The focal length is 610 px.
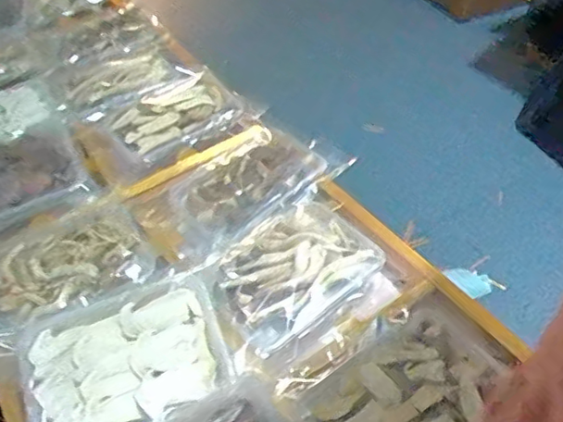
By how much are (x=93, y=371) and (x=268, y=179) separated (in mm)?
268

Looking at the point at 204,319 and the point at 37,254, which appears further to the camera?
the point at 37,254

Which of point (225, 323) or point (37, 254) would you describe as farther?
point (37, 254)

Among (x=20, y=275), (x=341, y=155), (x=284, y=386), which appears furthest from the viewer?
(x=341, y=155)

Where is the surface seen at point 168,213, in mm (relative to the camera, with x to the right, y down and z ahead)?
(-126, 3, 678)

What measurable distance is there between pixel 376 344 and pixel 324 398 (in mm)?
67

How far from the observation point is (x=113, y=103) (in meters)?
0.82

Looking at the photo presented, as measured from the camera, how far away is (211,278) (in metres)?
0.56

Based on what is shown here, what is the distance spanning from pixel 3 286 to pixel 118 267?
0.388 ft

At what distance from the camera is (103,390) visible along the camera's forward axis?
0.50 m

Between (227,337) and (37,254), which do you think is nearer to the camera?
(227,337)

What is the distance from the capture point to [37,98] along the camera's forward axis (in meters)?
0.83

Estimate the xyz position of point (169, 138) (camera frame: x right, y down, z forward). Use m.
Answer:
(-0.137, -0.089, 0.750)

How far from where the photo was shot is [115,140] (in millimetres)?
774

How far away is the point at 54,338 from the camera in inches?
21.02

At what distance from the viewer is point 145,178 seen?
2.325 feet

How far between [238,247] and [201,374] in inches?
5.46

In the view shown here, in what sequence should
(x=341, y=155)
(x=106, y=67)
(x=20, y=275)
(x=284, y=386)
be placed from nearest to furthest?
(x=284, y=386) < (x=20, y=275) < (x=341, y=155) < (x=106, y=67)

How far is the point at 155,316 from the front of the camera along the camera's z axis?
1.739ft

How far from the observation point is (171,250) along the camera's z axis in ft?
2.07

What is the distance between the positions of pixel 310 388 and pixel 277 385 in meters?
0.03

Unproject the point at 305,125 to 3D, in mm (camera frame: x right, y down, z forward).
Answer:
(28, -103, 732)

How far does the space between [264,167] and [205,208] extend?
0.08m
